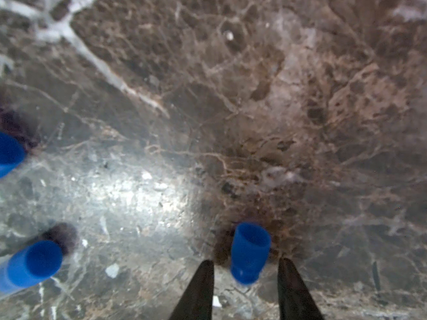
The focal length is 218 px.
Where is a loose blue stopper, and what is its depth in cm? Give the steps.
Pixel: (250, 251)
Endpoints: (230, 250), (267, 258)
Size in pixels = sqrt((267 - 230)^2 + (258 - 250)^2) = 38 px
Actual size ≈ 1.5 cm
Depth = focal length * actual size / size in pixels = 218 * 1.5 / 38 = 8.6 cm
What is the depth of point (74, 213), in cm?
9.7
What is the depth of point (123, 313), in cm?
11.1
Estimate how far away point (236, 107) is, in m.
0.085
